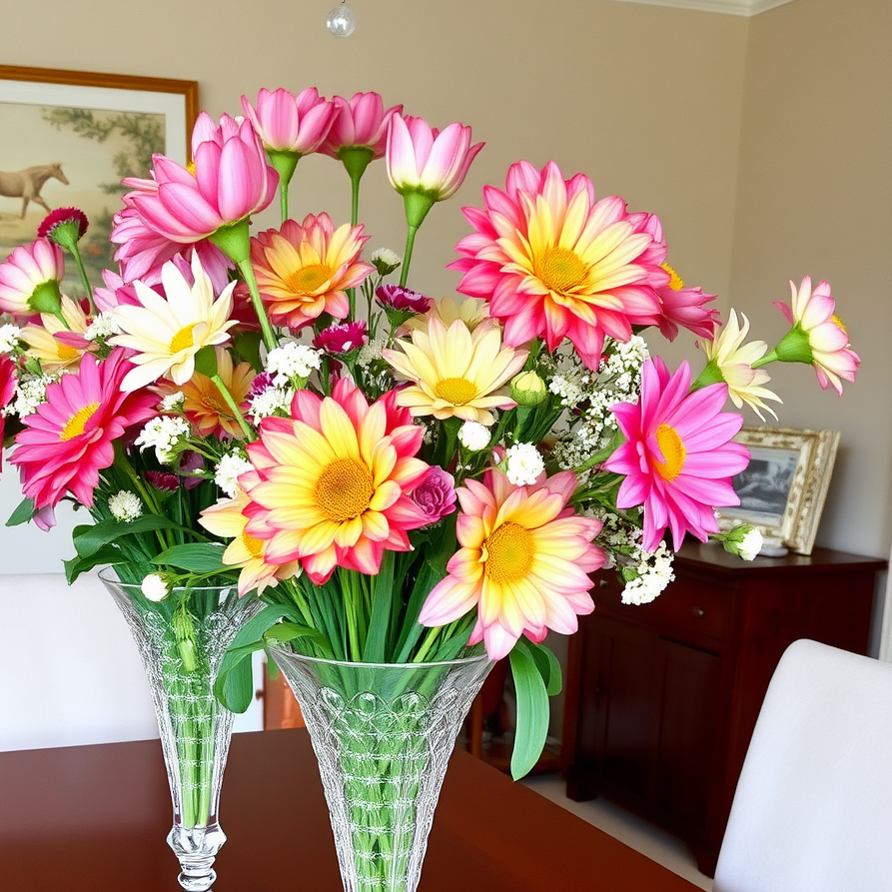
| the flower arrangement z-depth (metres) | 1.28 |
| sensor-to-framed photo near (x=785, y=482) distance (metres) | 4.04 |
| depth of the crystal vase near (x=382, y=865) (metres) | 1.32 |
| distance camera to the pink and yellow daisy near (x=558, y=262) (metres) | 1.15 |
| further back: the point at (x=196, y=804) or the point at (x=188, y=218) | point at (x=196, y=804) |
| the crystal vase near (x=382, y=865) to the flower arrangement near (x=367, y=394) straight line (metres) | 0.30 |
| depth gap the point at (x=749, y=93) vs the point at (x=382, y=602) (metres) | 3.22 |
